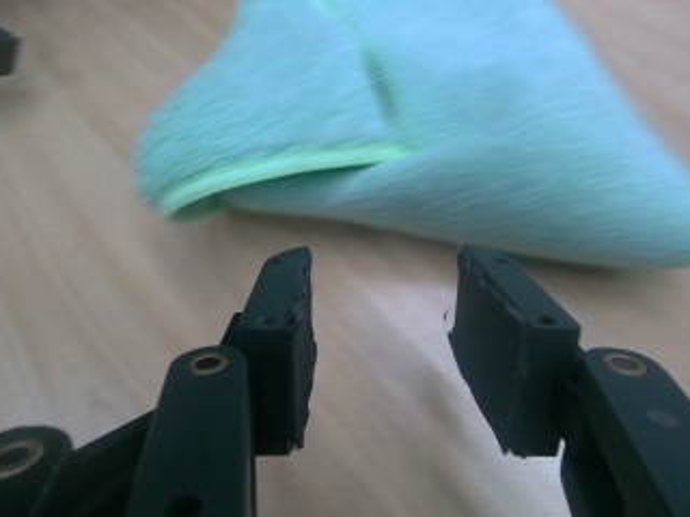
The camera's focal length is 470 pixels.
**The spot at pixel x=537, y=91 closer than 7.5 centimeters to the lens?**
no

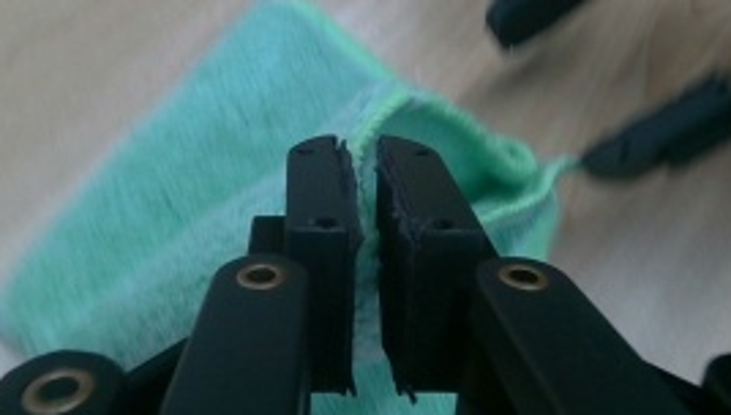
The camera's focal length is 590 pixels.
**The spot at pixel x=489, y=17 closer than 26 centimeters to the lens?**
yes

